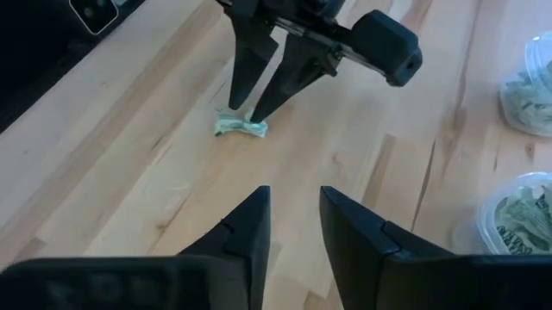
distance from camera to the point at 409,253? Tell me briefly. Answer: The depth of the point at 409,253 is 6.1 cm.
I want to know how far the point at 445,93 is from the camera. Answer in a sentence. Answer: The range from the camera to the point at 445,93 is 28.7 cm.
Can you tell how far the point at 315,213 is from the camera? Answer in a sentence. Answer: Relative to the camera, the point at 315,213 sits at a depth of 22.9 cm.
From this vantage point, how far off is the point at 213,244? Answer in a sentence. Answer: The distance from the camera to the point at 213,244 comes out to 6.3 cm.
